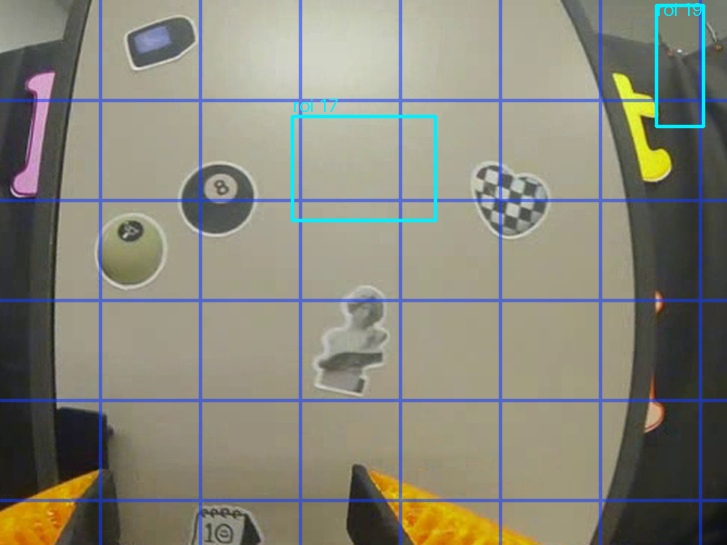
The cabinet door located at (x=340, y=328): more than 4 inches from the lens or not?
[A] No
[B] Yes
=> [B] Yes
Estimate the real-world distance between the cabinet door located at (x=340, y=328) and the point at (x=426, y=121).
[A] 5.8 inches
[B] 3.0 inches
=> [A] 5.8 inches
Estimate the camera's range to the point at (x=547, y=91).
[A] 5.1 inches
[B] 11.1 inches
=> [B] 11.1 inches
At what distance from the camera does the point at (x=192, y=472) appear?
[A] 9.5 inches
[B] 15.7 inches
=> [A] 9.5 inches
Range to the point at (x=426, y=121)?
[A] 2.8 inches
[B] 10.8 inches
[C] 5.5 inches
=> [B] 10.8 inches
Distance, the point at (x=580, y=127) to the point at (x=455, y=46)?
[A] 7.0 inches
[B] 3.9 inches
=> [B] 3.9 inches
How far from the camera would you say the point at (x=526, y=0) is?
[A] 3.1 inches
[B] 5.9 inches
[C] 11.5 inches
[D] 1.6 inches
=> [C] 11.5 inches
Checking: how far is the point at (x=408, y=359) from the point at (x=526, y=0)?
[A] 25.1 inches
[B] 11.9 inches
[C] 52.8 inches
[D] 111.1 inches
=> [B] 11.9 inches
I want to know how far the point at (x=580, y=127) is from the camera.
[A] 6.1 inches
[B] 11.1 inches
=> [B] 11.1 inches
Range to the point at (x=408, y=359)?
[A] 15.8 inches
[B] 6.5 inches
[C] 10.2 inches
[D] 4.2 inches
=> [C] 10.2 inches
